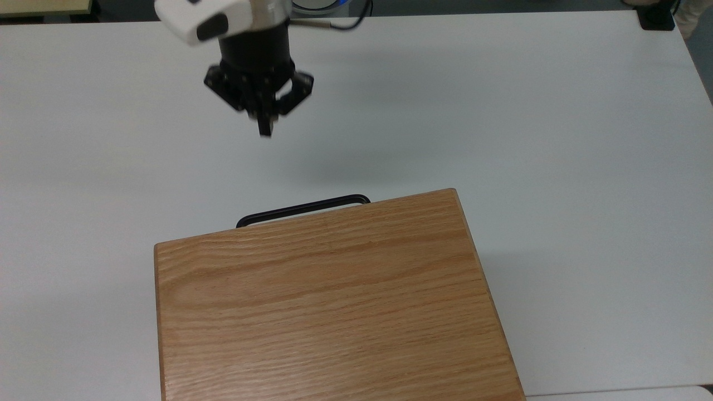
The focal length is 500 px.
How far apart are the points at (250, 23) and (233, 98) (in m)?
0.138
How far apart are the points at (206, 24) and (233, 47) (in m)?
0.058
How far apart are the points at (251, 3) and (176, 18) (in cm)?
6.9
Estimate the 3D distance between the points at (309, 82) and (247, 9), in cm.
13.4
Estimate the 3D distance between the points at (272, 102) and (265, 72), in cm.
4.4
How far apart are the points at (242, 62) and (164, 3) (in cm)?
9.3
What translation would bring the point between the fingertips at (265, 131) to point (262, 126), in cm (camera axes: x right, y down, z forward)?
-0.1, -0.3, -1.9
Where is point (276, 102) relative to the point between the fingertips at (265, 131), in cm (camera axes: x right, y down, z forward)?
2.0, -2.9, -4.3
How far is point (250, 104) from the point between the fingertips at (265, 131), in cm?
5.8
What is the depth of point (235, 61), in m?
0.520
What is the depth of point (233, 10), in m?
0.454
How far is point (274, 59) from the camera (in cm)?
52.6
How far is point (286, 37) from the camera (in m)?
0.526
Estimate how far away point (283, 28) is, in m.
0.513
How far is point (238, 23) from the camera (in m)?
0.466
